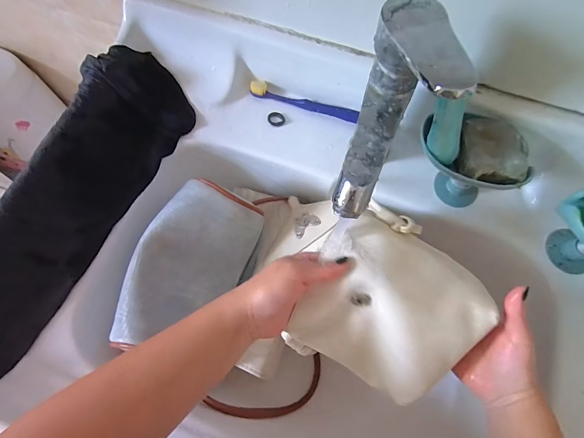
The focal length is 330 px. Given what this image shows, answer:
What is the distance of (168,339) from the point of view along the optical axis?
0.248m

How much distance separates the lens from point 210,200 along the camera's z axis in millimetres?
370

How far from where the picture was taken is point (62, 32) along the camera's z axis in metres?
0.529

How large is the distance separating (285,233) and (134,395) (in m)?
0.249

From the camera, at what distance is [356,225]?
0.304 metres

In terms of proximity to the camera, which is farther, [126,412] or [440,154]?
[440,154]

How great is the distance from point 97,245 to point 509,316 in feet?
1.366

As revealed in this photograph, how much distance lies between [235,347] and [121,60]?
0.357 metres

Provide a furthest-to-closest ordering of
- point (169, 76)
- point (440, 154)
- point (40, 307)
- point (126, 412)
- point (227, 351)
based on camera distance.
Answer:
point (169, 76) > point (40, 307) > point (440, 154) > point (227, 351) > point (126, 412)

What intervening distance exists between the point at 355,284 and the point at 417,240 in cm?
7.2

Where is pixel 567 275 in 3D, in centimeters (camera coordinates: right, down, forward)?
(29.3, 6.0, 35.3)

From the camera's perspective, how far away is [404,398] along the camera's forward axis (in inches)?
12.27

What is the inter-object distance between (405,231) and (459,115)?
0.124 metres

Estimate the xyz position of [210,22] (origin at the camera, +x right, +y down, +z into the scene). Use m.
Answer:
(-0.093, -0.224, 0.378)

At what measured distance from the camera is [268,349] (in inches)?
14.28

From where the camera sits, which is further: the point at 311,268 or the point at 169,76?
the point at 169,76

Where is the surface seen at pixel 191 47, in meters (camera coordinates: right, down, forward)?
(-0.121, -0.207, 0.401)

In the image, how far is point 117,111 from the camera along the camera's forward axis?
0.386 meters

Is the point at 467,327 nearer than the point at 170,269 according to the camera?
Yes

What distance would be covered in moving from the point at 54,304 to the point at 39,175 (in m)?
0.135

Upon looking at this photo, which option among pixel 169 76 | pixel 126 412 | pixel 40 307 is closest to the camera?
pixel 126 412

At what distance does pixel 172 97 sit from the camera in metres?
0.414

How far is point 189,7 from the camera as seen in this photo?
1.223ft
